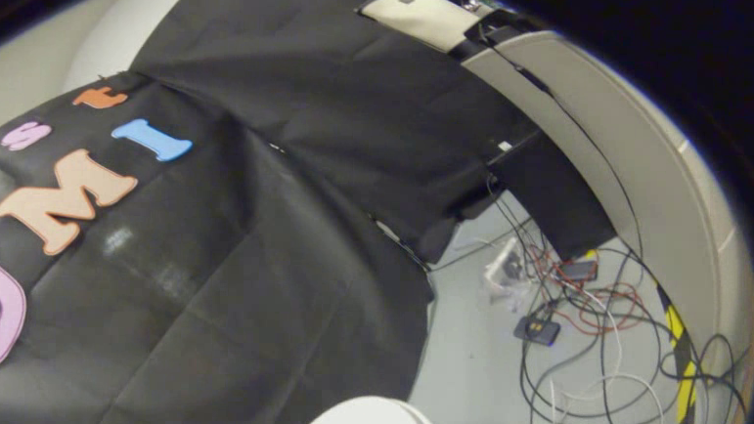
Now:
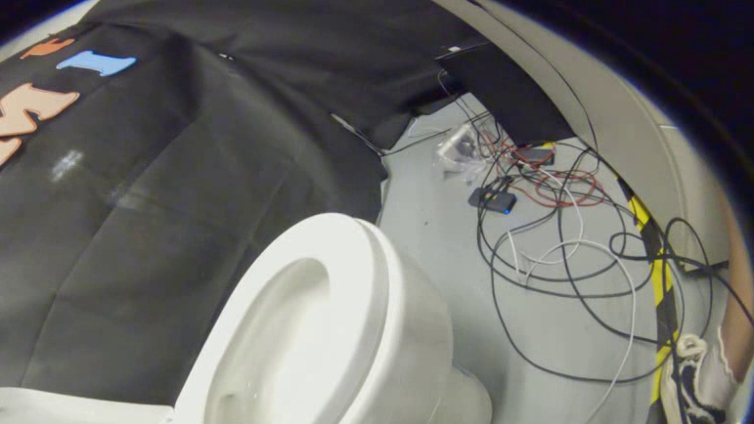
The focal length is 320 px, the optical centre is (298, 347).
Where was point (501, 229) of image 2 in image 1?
[544, 364]
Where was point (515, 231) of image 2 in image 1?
[558, 366]
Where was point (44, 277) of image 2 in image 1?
[98, 386]
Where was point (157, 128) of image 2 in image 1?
[215, 243]
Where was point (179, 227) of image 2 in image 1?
[234, 353]
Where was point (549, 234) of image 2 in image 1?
[590, 368]
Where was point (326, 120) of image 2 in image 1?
[373, 234]
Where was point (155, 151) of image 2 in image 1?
[212, 270]
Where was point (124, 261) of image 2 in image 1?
[179, 382]
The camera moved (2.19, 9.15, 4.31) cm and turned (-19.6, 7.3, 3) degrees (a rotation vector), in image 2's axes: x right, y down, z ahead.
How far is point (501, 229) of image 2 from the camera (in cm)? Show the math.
Match in image 1: (544, 364)
Lens distortion: too large to triangulate
Depth by eye ≈ 46.6 cm
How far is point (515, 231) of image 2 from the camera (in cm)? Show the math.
Match in image 1: (558, 366)
Lens distortion: too large to triangulate
Depth by eye ≈ 43.7 cm
